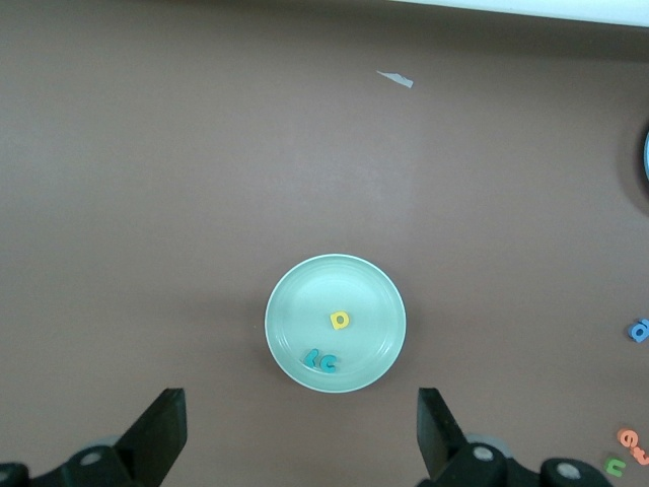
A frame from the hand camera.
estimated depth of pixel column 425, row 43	0.556 meters
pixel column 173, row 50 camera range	0.557 meters
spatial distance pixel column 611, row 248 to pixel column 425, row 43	0.402 meters
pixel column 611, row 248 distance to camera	0.568 meters
